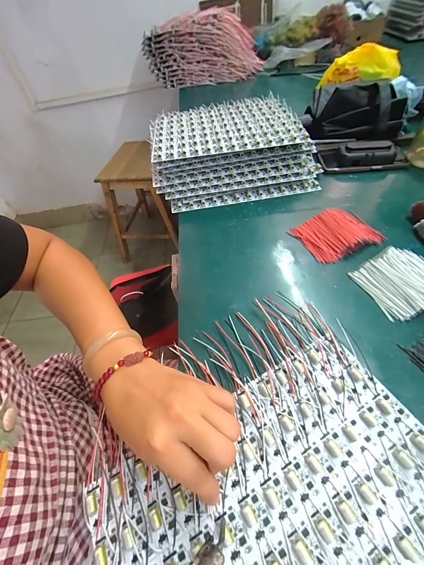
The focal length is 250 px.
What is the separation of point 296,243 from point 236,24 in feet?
3.115

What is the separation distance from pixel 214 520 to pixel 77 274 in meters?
0.289

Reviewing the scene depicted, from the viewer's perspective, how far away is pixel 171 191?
0.464 meters

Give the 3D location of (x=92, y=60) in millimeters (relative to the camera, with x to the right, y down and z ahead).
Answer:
(-507, -945, 1048)

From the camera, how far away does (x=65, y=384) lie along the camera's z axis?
1.187 ft

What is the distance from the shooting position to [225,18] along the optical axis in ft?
2.579

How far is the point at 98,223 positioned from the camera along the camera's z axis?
5.508 ft

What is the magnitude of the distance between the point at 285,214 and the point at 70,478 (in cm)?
46.0

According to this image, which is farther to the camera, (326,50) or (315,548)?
(326,50)

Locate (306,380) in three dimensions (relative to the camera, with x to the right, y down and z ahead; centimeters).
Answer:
(10.0, 10.4, 26.0)

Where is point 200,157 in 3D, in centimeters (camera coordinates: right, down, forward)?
(-2.1, -22.8, 45.0)

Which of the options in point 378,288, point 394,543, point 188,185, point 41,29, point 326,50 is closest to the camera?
point 394,543

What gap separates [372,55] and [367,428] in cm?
79.9

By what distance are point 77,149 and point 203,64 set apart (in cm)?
81.5

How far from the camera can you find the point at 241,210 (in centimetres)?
45.3

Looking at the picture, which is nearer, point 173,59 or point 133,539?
point 133,539

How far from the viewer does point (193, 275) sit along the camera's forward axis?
363mm

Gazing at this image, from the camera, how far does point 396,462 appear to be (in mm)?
212

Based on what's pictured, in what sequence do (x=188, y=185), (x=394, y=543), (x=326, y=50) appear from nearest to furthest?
(x=394, y=543) < (x=188, y=185) < (x=326, y=50)

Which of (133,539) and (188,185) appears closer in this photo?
(133,539)

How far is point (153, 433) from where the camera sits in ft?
0.560

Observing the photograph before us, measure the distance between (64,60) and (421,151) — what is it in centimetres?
140.5

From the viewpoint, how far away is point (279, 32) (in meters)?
0.840
